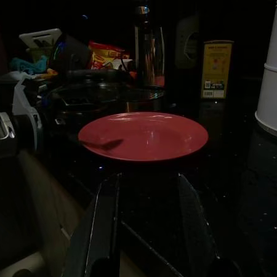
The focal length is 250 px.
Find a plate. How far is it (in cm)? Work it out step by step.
Position in the image: (141, 136)
Opposite edges: (78, 137), (208, 137)
Size in pixels = 208 - 78 = 130 px
Real size ~ 21.0 cm
Distance = focal length * real size / size in pixels = 250 * 21.0 / 130 = 40.4 cm
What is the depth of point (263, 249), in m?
0.209
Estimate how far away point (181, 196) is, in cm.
10.4
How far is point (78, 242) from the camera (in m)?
0.071
